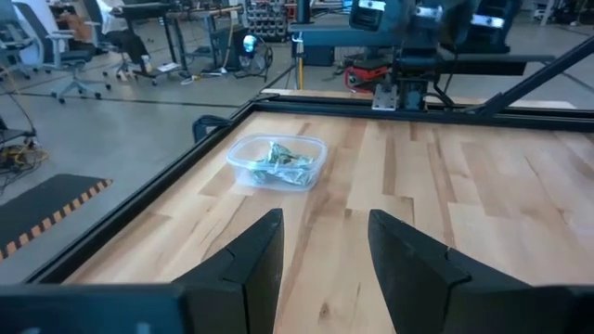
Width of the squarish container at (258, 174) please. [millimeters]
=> 138 millimeters or so.
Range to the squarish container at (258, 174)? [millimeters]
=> Its depth is about 440 millimeters.
